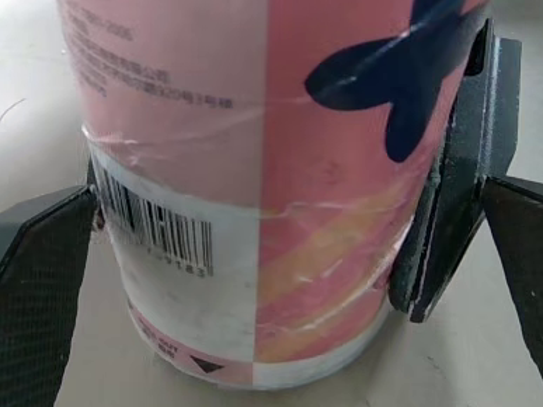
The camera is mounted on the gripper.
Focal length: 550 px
farther one between point column 80, row 260 and point column 141, row 338 = Point column 141, row 338.
closest between point column 250, row 272 and point column 237, row 374 = Point column 250, row 272.
point column 239, row 359 or point column 138, row 174 in front = Point column 138, row 174.
